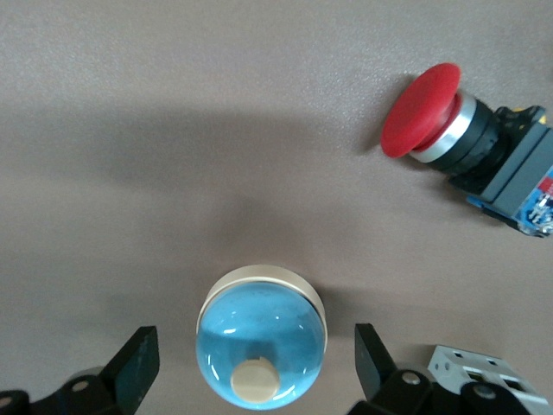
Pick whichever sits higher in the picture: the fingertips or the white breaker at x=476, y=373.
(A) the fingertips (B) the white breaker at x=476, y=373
(A) the fingertips
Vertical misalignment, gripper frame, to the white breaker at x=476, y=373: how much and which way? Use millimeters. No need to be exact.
15 millimetres down
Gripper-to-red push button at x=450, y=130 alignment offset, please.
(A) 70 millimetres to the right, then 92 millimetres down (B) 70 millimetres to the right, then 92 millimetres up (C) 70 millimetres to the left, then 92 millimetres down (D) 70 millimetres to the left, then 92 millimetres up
(B) 70 millimetres to the right, then 92 millimetres up
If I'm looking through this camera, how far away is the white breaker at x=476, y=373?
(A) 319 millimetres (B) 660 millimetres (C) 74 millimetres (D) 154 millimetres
(D) 154 millimetres
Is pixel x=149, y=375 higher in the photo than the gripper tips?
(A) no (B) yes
(A) no
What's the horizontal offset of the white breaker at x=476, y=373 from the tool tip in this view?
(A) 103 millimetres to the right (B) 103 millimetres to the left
(A) 103 millimetres to the right
